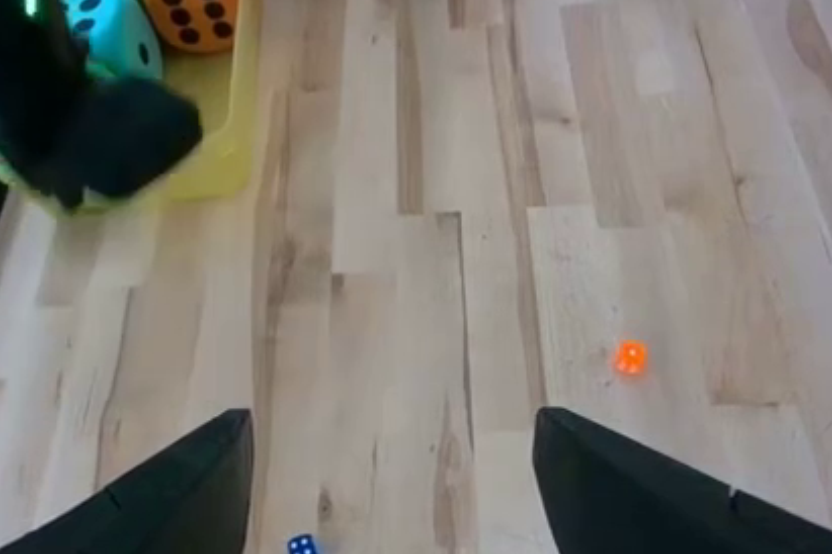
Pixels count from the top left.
Input: Pick the item nearer the photo's right edge: the orange small die near 630,354 or the blue small die near 302,550?
Output: the orange small die
Input: Would moving the blue small die near 302,550 a bit to the left, as the camera sees it, bring it sideways closer to the orange small die near 630,354?
Output: no
